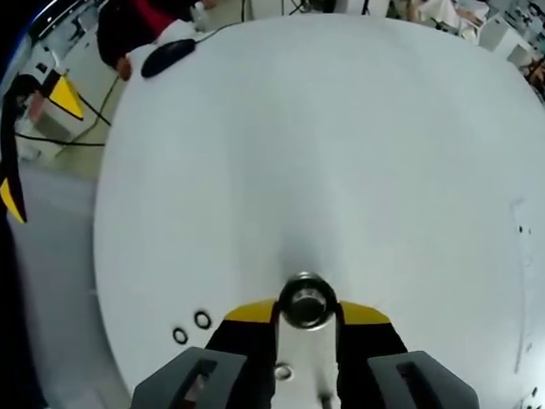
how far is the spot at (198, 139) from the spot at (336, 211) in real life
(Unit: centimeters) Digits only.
16.5
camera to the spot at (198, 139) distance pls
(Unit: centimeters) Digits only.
22.2
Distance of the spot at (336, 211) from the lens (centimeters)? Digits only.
18.0
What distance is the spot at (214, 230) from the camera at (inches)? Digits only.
7.5
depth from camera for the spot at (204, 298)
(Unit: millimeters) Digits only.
174
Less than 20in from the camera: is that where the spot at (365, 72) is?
Yes.
